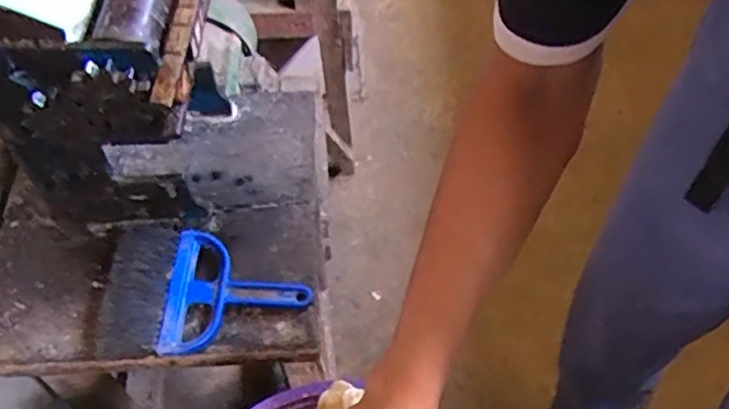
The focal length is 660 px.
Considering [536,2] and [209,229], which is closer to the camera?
[536,2]

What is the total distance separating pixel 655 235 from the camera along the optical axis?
63.7cm

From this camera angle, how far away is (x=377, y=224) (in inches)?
58.66

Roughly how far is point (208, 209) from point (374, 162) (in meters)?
0.893

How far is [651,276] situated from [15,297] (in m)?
0.647

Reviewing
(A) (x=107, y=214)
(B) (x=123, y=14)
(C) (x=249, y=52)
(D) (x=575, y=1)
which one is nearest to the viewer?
(D) (x=575, y=1)

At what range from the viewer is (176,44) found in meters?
0.544

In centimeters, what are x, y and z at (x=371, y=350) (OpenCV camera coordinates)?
(1.3, 29.2, 129.7)

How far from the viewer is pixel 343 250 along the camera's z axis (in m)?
1.456

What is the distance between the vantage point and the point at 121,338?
60.7 cm

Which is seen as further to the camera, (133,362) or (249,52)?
(249,52)

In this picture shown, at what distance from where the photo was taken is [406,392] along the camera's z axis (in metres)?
0.424

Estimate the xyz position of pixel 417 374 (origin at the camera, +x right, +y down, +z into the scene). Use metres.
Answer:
(0.034, 0.111, 0.424)

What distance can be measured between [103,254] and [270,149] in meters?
0.224

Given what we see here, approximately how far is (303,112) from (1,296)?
395 mm

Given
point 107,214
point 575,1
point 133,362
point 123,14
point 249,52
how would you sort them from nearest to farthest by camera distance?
point 575,1, point 123,14, point 133,362, point 107,214, point 249,52

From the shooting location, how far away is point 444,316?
0.429 meters

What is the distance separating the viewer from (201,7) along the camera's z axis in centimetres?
59.5

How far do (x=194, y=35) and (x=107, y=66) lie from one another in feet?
0.276

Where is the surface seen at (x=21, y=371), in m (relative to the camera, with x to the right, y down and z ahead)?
(-0.341, 0.166, 0.631)

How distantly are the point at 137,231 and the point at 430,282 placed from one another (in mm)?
379

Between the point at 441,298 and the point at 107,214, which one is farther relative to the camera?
the point at 107,214

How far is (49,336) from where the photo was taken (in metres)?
0.640
